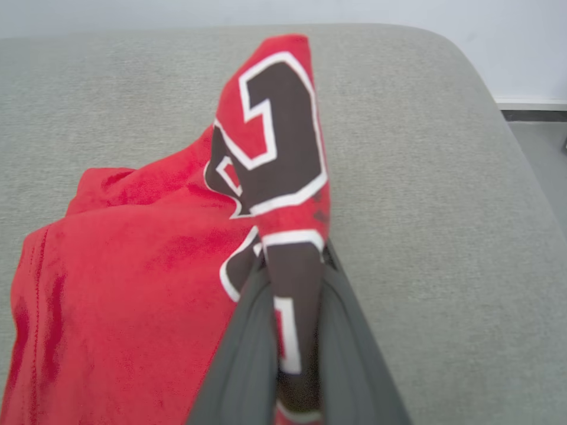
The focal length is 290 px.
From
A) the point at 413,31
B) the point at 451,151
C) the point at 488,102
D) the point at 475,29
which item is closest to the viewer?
the point at 451,151

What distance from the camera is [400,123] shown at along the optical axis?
0.259m

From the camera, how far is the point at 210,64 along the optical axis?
0.296m

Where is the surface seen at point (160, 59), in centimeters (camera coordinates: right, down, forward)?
(-13.1, -16.3, 30.4)

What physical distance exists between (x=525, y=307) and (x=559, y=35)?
652mm

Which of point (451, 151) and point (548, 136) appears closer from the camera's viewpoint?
point (451, 151)

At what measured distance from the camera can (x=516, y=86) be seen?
62.1cm

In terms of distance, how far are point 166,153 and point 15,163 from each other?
0.125 metres

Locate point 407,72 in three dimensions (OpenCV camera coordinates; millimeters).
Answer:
(133, -150, 299)

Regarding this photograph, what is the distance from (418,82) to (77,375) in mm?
362

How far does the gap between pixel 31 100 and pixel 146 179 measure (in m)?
0.192

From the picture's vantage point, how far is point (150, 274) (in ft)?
0.515

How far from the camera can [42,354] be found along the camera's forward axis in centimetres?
15.1

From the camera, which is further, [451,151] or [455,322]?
[451,151]

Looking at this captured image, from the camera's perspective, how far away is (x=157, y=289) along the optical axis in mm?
155

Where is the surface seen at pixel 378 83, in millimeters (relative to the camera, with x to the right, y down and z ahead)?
(96, -132, 286)

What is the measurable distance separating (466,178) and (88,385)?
11.56 inches

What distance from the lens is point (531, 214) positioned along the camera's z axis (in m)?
0.220

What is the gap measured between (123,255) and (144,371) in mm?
62

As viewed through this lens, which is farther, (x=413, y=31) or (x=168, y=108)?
(x=413, y=31)

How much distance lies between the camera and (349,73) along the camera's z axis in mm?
292

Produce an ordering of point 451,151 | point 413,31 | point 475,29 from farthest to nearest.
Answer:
point 475,29, point 413,31, point 451,151

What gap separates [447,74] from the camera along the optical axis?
30.9 cm
